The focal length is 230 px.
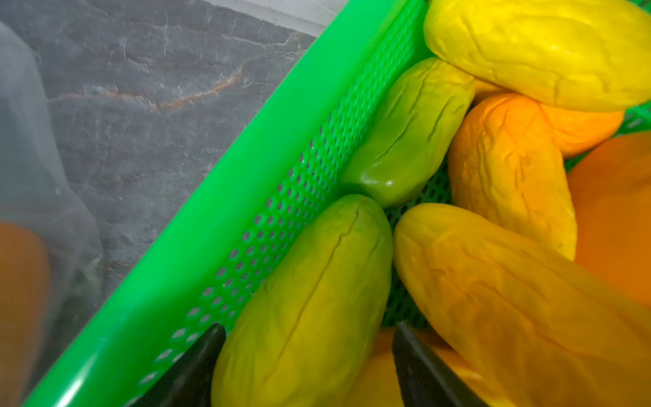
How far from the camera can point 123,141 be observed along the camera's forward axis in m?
0.174

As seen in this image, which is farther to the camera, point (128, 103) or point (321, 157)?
point (128, 103)

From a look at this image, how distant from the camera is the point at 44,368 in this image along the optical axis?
134 mm

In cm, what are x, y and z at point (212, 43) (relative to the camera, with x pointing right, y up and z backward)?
(-9.1, 13.3, -20.3)

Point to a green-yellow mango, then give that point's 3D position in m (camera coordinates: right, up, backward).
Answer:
(310, 282), at (-0.001, -0.027, -0.083)

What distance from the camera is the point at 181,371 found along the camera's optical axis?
2.68 inches

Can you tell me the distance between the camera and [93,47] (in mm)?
193

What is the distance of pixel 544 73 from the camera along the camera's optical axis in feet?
0.385

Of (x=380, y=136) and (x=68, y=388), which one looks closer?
(x=68, y=388)

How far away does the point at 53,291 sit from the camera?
14.5 centimetres

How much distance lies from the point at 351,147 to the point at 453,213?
6.2cm

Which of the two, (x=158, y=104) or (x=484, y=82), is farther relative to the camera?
(x=158, y=104)

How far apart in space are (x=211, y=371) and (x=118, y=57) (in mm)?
242

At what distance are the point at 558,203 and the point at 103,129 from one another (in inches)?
11.80

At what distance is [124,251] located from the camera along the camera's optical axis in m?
0.155

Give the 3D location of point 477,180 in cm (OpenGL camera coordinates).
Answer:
(9.5, 1.2, -13.2)

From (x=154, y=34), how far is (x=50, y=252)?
18.0 cm

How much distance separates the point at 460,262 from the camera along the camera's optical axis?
0.091 m
